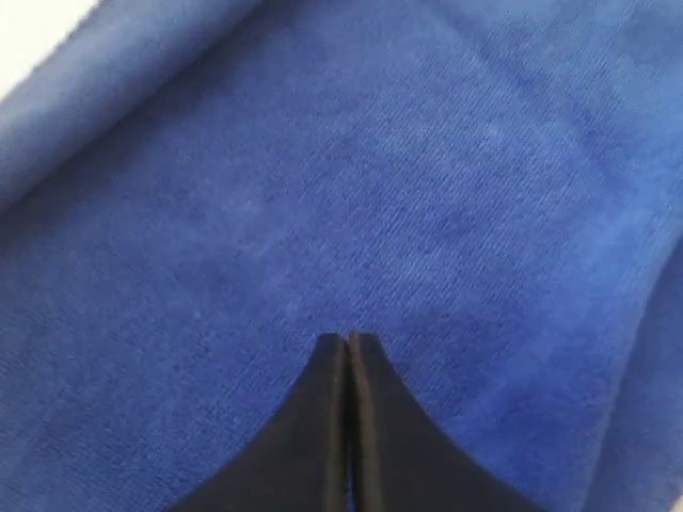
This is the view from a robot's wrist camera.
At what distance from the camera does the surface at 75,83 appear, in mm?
133
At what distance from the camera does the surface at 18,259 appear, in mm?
136
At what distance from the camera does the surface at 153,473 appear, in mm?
123
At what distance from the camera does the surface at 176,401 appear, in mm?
127
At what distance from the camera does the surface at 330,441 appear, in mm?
76
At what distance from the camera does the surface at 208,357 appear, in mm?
131
